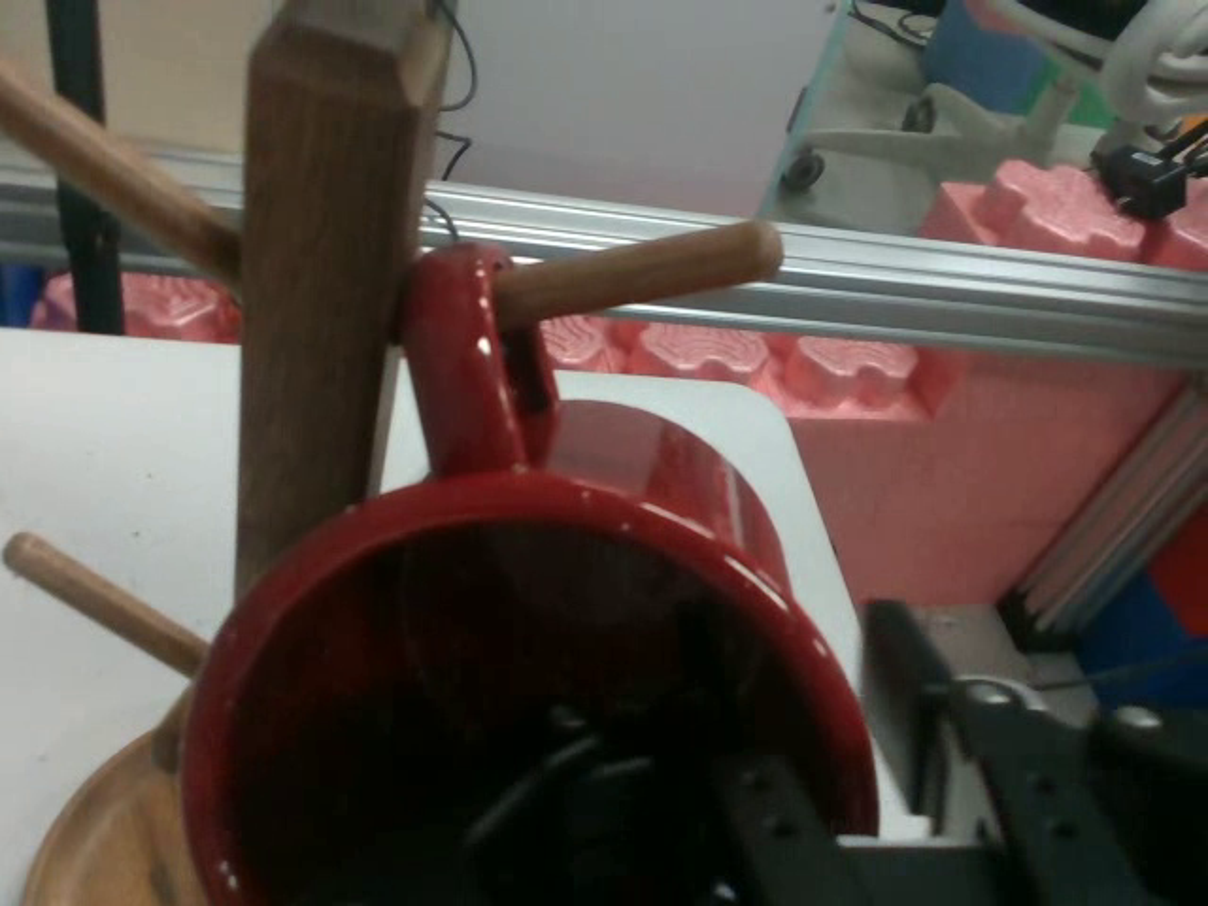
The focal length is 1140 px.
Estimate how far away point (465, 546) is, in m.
0.218
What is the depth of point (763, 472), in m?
0.590
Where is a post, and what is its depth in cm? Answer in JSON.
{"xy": [321, 284], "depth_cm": 16.6}
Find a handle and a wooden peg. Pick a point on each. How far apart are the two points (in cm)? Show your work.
Handle: at (463, 369), depth ≈ 16.5 cm
Wooden peg: at (650, 270), depth ≈ 17.3 cm
Offset in the image plane ≈ 3.1 cm
Depth offset = 17.3 - 16.5 = 0.8 cm
Distance = √(offset in the image plane² + depth offset²) = √(3.1² + 0.8²) = 3.2 cm
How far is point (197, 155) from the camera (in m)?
0.723
